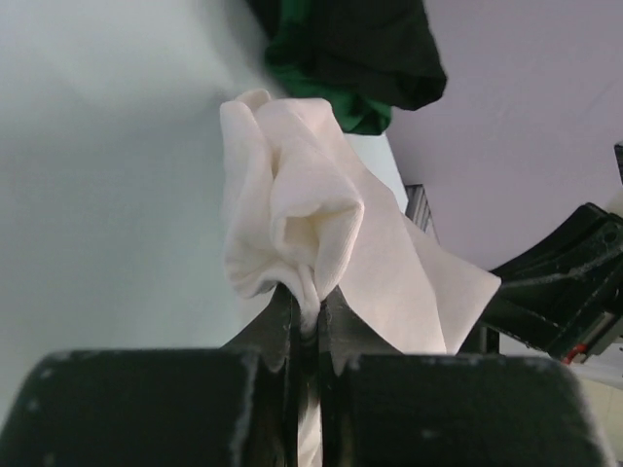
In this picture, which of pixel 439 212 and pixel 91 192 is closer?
pixel 91 192

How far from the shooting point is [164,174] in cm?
24.8

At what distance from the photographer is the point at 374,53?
310mm

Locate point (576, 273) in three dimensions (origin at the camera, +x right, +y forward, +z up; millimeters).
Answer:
(179, 257, -25)

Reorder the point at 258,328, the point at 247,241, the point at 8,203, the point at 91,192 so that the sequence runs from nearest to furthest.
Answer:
1. the point at 258,328
2. the point at 247,241
3. the point at 8,203
4. the point at 91,192

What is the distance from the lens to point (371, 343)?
82 millimetres

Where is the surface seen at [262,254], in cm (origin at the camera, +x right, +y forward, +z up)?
(-1.7, 12.2, -0.6)

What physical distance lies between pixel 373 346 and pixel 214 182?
233 millimetres

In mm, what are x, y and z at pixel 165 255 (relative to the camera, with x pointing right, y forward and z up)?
(-96, 246, -12)

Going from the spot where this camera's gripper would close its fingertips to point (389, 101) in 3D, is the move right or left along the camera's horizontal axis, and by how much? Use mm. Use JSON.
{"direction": "right", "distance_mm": 80}

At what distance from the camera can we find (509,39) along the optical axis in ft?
1.752

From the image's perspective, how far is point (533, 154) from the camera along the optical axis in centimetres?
65.1

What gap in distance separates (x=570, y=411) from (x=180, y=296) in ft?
0.822

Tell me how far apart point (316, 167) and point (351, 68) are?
0.715 ft

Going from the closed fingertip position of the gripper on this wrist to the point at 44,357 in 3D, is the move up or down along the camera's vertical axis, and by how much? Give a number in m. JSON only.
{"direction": "down", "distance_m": 0.041}

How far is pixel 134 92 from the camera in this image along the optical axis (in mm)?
231

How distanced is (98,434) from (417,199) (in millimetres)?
764

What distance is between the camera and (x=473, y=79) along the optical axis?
1.938 ft

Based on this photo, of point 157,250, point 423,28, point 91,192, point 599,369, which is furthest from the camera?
point 599,369

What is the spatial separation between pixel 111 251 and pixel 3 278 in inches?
2.05

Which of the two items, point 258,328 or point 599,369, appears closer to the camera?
point 258,328

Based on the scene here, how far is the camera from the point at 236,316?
0.300 m

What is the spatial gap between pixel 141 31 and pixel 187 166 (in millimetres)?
87

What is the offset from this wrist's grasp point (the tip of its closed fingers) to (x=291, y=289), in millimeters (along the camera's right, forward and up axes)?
(-5, -34, 2)

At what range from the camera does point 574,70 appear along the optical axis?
53.9cm

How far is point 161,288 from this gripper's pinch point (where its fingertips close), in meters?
0.133
